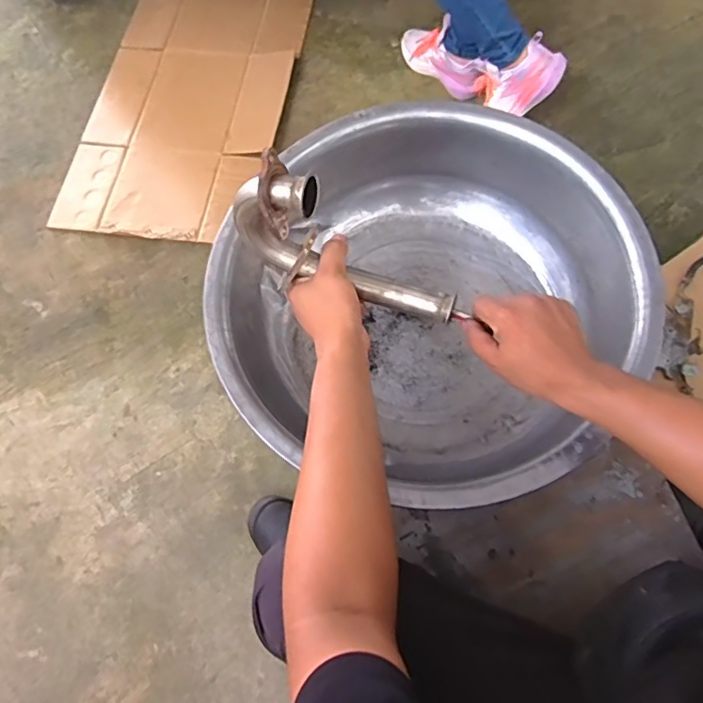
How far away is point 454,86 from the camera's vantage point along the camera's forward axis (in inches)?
53.16

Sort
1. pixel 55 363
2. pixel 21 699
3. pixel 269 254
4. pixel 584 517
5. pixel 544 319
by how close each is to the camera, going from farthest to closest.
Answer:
pixel 55 363 → pixel 21 699 → pixel 584 517 → pixel 269 254 → pixel 544 319

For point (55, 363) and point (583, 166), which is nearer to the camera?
point (583, 166)

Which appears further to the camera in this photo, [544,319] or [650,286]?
[650,286]

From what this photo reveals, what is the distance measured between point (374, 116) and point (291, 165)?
12.7 cm

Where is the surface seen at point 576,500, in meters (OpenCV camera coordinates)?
(0.274, 0.181, 0.654)

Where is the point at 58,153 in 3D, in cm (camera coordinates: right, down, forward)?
(-73.7, -49.8, 136.6)

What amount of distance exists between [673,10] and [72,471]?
1860 mm

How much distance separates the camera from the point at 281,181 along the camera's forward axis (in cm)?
47.1

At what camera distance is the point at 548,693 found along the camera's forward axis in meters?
0.462

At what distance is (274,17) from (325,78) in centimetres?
26.5

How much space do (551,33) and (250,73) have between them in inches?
33.83

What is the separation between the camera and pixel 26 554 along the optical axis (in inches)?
40.45

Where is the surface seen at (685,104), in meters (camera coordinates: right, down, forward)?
(0.819, -0.605, 1.306)

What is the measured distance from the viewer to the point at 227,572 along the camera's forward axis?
1.004 meters

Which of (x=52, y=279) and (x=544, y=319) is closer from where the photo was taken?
(x=544, y=319)

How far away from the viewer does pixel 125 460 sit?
42.45 inches

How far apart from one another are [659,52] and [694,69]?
0.321 feet

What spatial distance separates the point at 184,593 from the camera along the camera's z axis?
38.54 inches

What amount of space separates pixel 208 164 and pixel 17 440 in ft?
2.479

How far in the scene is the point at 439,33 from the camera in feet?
4.261

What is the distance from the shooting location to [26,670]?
0.962 m

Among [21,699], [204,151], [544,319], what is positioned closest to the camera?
[544,319]
